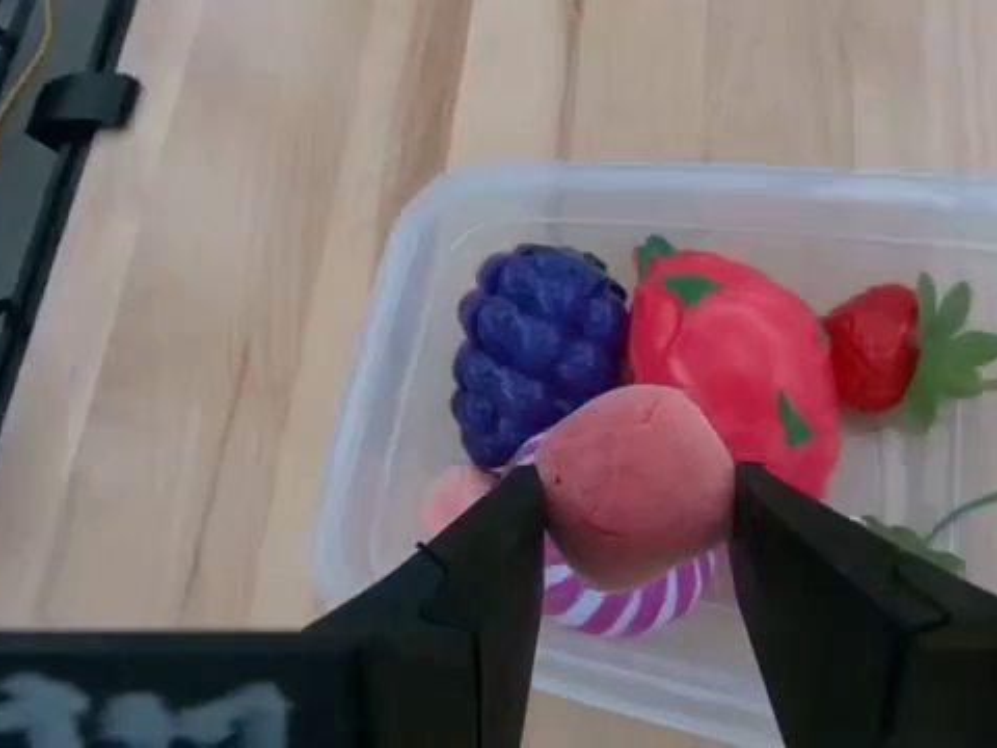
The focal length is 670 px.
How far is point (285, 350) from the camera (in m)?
0.245
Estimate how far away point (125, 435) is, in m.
0.255
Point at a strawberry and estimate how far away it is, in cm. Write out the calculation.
Position in the image: (910, 360)
Endpoints: (892, 285), (940, 403)
Span in the image = √((940 - 892)² + (403 - 285)²) = 127 px
Physical span ≈ 3.2 cm
Depth = focal length · physical span / span in the image = 670 · 3.2 / 127 = 16.9 cm
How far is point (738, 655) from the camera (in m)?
0.179
